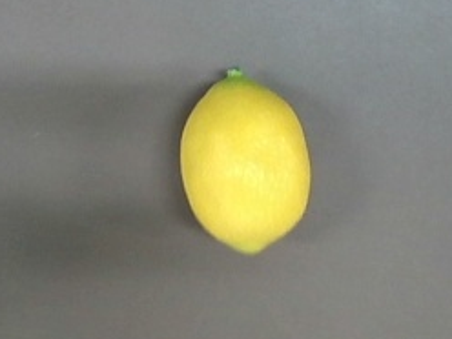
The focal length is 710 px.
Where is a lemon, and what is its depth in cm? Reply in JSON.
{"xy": [245, 168], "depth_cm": 34.5}
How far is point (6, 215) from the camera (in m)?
0.409
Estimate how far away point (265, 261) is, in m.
0.408
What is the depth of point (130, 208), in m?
0.406
